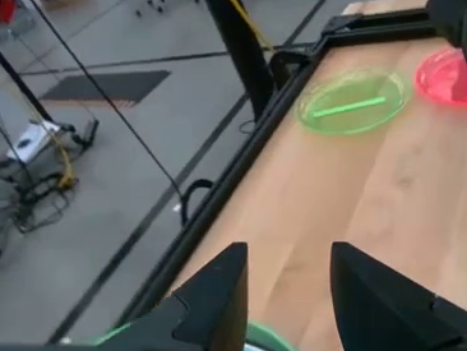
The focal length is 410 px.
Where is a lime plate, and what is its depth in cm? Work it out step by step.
Pixel: (355, 98)
Edge pixels: (300, 102), (406, 102)
Apparent size = 406 - 300 = 106 px
True size: about 15.5 cm
Distance = focal length * true size / apparent size = 410 * 15.5 / 106 = 60.0 cm
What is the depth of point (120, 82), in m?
3.567
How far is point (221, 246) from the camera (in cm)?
46.8
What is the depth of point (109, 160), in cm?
264.8
